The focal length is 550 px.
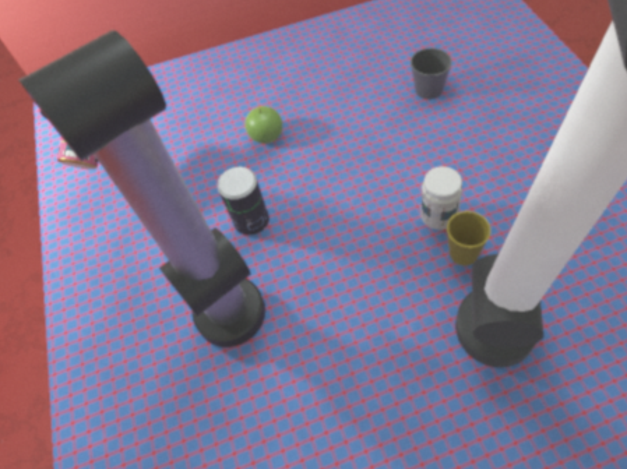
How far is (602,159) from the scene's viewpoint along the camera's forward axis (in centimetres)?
43.8

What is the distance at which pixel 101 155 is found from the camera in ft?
1.793

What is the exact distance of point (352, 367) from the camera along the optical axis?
2.768ft

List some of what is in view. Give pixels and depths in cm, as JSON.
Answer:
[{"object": "cup", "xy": [467, 233], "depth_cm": 91.1}, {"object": "can", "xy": [243, 200], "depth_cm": 90.2}, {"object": "jar", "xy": [440, 197], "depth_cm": 87.0}]

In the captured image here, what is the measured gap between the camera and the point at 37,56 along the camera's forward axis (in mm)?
1279

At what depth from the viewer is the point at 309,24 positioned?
1.298 meters

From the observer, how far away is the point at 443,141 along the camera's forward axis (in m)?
1.056

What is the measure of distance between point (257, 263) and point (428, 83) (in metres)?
0.493

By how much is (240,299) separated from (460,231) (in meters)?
0.376

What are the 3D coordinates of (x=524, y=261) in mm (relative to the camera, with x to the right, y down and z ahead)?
(238, 31, 605)

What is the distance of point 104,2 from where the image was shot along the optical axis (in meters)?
1.223

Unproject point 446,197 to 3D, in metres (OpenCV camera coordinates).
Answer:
(0.215, -0.060, 0.868)

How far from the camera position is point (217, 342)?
87.0cm
